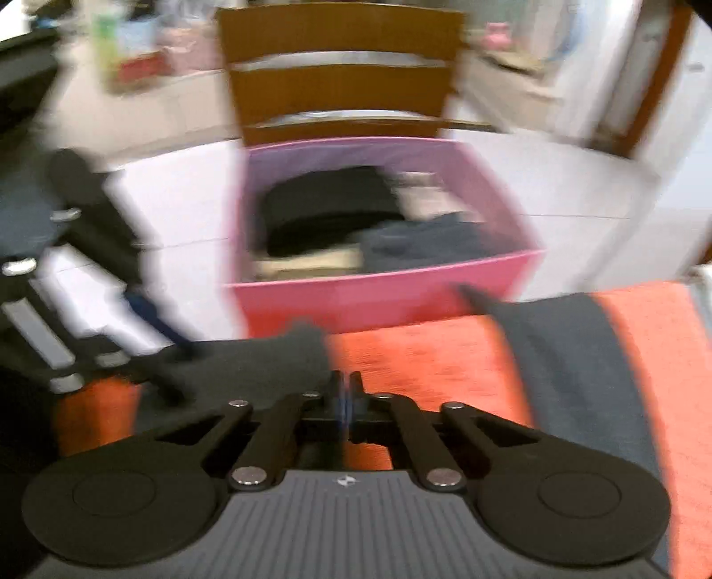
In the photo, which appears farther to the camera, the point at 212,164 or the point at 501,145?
the point at 501,145

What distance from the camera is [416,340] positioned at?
19.5 centimetres

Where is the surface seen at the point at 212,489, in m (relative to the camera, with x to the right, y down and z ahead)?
(-0.025, 0.034, 0.048)

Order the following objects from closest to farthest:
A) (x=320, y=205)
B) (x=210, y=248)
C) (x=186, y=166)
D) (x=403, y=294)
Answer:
(x=403, y=294) → (x=320, y=205) → (x=210, y=248) → (x=186, y=166)

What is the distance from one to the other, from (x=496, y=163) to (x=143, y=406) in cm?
200.3

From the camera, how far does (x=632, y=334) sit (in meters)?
0.205

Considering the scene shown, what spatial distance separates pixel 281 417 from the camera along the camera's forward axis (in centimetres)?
8.1

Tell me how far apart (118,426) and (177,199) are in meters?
1.441

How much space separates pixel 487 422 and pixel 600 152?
10.679ft

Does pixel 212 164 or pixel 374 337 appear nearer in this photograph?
pixel 374 337

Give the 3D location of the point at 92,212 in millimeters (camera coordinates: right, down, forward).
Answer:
(-137, -46, 132)

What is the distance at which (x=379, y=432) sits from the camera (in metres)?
0.090

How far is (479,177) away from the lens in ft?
1.668

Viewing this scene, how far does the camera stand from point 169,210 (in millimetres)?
1286

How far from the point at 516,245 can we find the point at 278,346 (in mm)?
392

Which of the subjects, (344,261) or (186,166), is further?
(186,166)

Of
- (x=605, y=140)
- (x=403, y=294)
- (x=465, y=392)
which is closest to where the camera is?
(x=465, y=392)

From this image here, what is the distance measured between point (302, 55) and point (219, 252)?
0.875 m

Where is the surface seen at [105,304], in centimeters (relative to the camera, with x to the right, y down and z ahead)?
(-95.4, 2.4, 103.4)

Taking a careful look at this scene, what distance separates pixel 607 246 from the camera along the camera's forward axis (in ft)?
4.581

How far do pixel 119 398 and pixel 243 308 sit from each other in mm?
207

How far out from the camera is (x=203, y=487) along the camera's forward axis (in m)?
0.048

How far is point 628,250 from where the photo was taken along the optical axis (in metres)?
1.024
